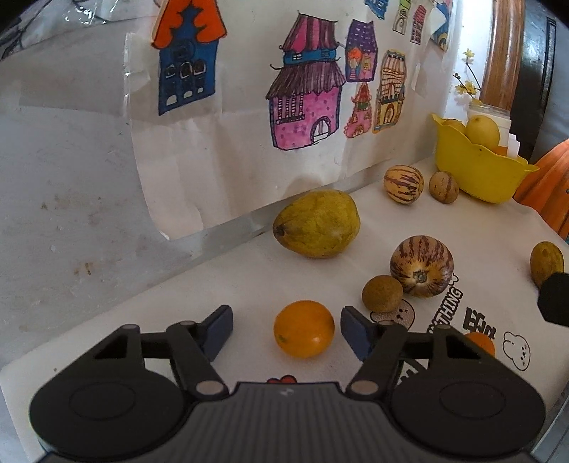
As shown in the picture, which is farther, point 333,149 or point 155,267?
point 333,149

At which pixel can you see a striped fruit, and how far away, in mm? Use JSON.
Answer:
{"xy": [421, 265], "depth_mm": 175}

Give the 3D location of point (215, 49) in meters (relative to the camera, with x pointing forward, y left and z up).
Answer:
(0.116, 0.041, 0.113)

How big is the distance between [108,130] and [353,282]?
19.6cm

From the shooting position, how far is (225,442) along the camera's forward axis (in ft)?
0.137

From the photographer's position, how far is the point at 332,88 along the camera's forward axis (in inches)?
7.48

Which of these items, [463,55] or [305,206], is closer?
[305,206]

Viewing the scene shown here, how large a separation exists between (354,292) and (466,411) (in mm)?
153

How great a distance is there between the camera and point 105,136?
0.107 metres

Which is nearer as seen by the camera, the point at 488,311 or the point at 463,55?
the point at 488,311

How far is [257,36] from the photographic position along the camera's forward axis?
12.5cm

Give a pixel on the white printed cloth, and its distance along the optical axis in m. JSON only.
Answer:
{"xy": [249, 278], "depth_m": 0.195}

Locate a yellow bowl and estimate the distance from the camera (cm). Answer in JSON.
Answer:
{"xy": [477, 175], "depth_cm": 31.9}

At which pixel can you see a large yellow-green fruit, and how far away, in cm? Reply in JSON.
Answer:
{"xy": [317, 224], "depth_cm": 18.8}

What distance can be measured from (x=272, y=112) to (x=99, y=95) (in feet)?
0.384

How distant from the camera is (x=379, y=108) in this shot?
0.250 metres

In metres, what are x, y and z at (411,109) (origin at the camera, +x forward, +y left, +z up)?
(0.324, -0.187, 0.206)

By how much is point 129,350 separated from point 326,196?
166 mm

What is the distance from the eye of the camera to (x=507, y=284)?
0.215m

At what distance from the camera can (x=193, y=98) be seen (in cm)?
12.8

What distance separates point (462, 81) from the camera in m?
0.338

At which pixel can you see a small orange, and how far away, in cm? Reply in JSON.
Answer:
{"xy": [304, 328], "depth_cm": 13.9}
